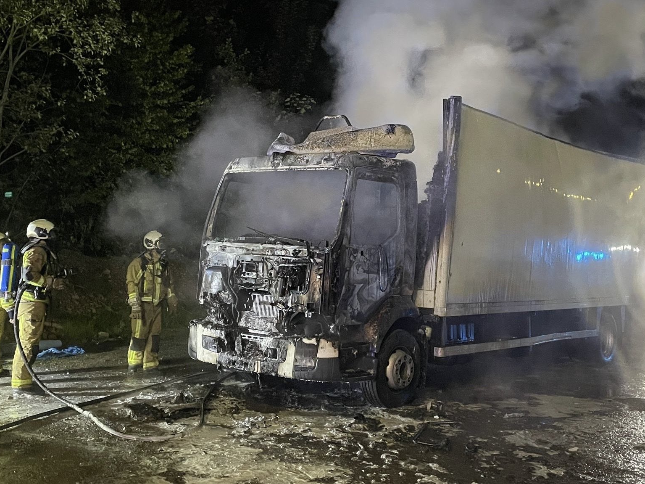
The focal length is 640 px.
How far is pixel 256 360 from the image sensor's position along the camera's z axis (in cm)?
609

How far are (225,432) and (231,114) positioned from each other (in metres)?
10.1

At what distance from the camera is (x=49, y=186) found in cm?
1466

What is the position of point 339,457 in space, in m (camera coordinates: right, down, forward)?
(0.13, 1.69, 5.01)

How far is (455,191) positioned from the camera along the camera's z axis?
671 cm

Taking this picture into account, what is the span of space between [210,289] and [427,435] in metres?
2.59

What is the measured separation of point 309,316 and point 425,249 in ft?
5.33

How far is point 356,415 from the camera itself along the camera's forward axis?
20.4ft

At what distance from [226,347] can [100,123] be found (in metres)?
8.43

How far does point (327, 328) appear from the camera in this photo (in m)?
5.98

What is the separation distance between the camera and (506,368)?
9.61m

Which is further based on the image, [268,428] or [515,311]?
[515,311]

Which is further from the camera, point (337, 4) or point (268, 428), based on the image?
point (337, 4)

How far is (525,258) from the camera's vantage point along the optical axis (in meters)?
7.96

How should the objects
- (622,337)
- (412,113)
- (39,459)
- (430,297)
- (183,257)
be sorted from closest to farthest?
1. (39,459)
2. (430,297)
3. (412,113)
4. (622,337)
5. (183,257)

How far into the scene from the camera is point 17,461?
477 cm

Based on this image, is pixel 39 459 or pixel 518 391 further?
pixel 518 391

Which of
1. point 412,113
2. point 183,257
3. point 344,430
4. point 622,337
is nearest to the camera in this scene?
point 344,430

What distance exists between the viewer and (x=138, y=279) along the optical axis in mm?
7995

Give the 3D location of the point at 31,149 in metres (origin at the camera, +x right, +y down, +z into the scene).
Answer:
(-5.22, -1.66, 11.61)

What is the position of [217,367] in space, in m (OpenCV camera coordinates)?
(-1.20, 1.43, 7.29)

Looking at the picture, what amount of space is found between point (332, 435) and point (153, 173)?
10.2 m

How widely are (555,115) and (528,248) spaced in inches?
226
